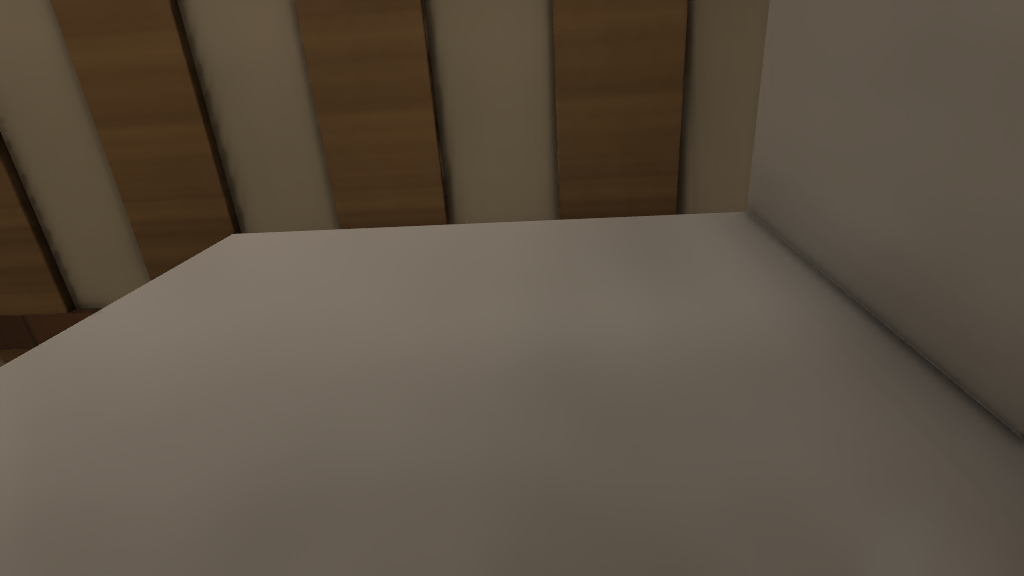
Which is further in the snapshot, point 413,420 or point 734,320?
point 734,320

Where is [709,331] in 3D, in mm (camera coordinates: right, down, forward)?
(83, 18, 227)

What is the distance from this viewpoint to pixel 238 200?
19.63 inches

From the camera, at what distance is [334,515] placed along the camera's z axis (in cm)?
14.7

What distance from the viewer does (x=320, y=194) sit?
1.610 ft

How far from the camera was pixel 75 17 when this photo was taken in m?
0.435

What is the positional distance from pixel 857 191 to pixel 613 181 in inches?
9.25

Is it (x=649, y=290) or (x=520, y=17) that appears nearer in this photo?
(x=649, y=290)

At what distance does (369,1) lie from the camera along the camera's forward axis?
415 mm

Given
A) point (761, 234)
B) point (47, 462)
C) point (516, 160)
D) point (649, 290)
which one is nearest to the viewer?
point (47, 462)

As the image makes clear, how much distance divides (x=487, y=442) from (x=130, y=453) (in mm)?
118

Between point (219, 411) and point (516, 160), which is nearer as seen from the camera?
point (219, 411)

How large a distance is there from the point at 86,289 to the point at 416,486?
0.566 metres

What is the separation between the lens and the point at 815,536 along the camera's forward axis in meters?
0.131

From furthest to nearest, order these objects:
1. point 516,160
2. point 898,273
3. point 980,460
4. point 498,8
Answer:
1. point 516,160
2. point 498,8
3. point 898,273
4. point 980,460

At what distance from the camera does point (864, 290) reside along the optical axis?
234mm

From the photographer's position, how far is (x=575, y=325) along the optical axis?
23.9cm

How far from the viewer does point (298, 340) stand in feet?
0.799

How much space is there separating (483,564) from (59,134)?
57.2 cm

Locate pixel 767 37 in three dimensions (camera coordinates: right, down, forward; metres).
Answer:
(0.156, -0.153, 0.331)

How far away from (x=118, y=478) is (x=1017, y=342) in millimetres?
271

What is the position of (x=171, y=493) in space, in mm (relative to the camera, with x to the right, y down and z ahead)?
(-100, 61, 159)

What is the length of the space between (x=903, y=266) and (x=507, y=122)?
1.046 feet
